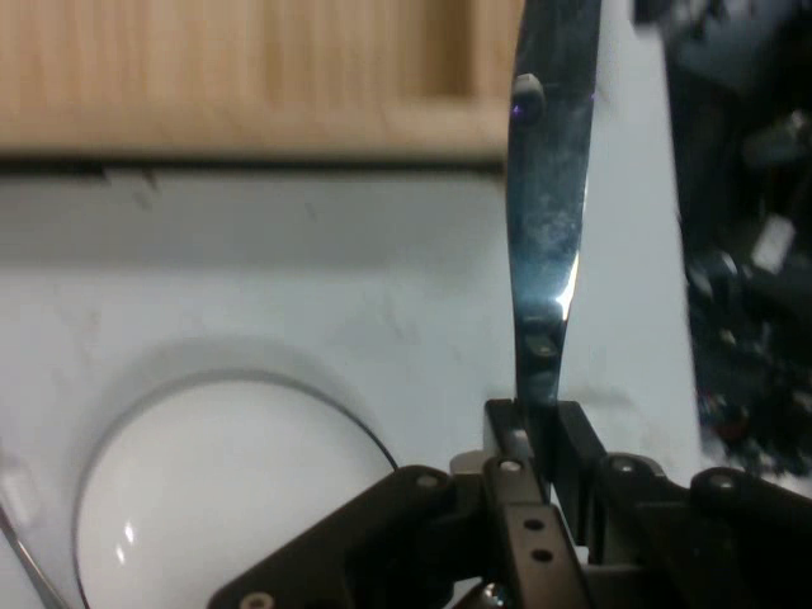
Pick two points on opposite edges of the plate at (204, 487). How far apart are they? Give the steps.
Physical size ≈ 15.9 cm
Opposite edges: (78, 572), (322, 393)
Size in pixels = √((322 - 78)² + (572 - 393)²) = 303 px
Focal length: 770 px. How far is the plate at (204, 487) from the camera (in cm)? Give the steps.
Depth = focal length × physical size / size in pixels = 770 × 15.9 / 303 = 40.4 cm
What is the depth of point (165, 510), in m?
0.414
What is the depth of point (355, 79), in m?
0.397
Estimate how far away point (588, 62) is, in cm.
15.6
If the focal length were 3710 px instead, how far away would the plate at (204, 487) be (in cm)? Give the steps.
Depth = focal length × physical size / size in pixels = 3710 × 15.9 / 303 = 194.7 cm
